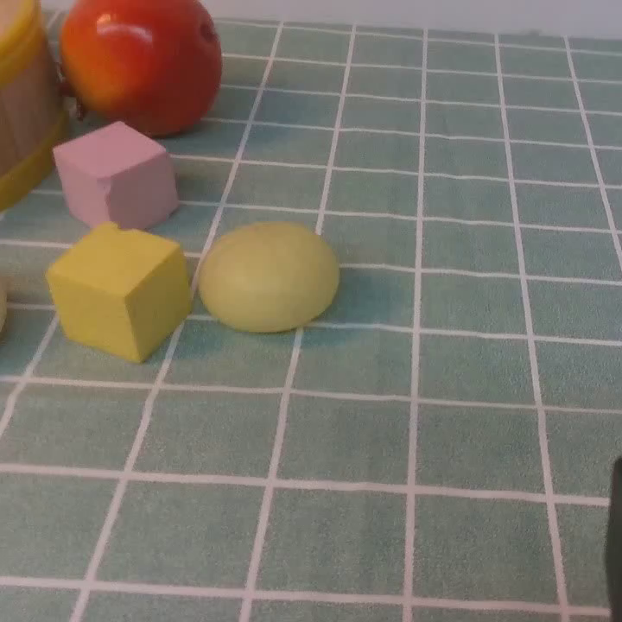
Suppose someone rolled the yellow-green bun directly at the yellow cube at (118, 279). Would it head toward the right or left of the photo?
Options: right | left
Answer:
left
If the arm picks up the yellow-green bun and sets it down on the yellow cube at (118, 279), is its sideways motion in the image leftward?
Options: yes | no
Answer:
yes
